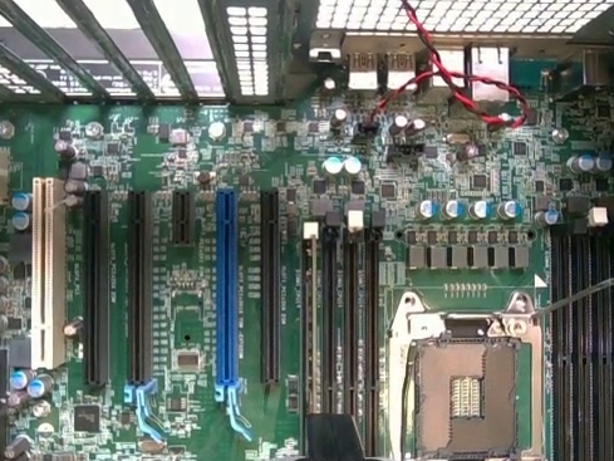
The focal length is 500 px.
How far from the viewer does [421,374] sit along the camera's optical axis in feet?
0.79

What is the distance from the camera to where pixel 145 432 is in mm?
231

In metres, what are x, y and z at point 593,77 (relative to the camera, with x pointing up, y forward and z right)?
(0.070, 0.228, 0.130)

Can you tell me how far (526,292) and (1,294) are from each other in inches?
10.01

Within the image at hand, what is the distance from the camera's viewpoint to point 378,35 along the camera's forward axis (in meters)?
0.21

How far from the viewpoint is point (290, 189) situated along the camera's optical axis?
9.52 inches

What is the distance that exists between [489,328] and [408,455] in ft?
0.24

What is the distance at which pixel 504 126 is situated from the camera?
247mm

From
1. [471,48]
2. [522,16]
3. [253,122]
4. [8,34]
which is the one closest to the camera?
[8,34]

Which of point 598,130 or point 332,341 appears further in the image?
point 598,130

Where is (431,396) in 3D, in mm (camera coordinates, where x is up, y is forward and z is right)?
(-81, 240, 61)

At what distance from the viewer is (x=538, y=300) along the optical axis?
0.813 feet

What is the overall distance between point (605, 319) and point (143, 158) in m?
0.24

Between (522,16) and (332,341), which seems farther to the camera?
(332,341)

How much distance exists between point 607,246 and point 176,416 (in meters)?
0.23

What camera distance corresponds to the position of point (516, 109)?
0.826 feet

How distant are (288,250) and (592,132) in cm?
16.6

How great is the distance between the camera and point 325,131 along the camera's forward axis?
0.803ft

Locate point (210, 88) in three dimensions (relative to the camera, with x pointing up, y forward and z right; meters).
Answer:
(0.066, 0.230, -0.045)

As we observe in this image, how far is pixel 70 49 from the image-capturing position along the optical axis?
181mm

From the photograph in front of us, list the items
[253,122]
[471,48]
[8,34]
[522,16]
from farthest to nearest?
[253,122] > [471,48] > [522,16] > [8,34]

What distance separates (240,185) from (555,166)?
0.16m

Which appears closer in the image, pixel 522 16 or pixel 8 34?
pixel 8 34
